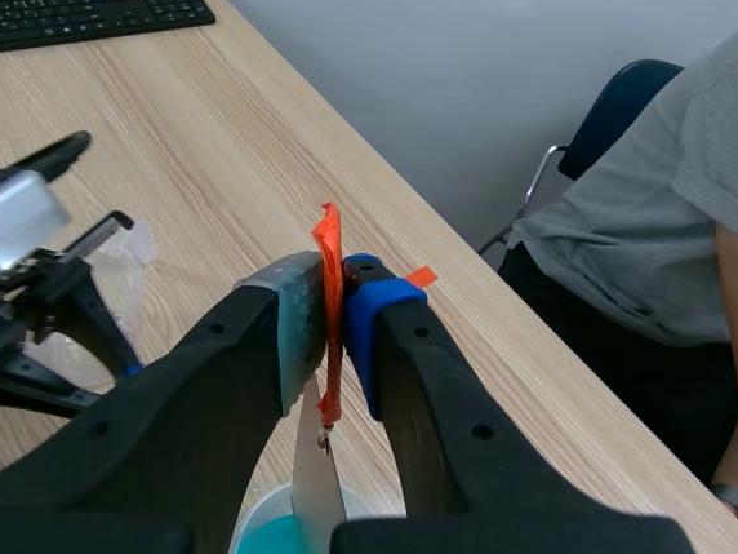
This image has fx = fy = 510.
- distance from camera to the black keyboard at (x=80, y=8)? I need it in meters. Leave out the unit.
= 0.641
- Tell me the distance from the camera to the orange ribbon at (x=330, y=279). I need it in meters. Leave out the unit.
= 0.120
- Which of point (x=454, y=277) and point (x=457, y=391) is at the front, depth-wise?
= point (x=457, y=391)
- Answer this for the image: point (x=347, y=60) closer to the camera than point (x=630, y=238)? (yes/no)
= no
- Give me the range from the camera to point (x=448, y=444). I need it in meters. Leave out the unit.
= 0.065
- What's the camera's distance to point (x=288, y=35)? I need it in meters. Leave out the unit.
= 0.844
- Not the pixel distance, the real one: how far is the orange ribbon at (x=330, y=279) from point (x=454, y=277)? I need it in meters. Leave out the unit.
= 0.424
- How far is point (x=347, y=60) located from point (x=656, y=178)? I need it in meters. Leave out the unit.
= 0.539
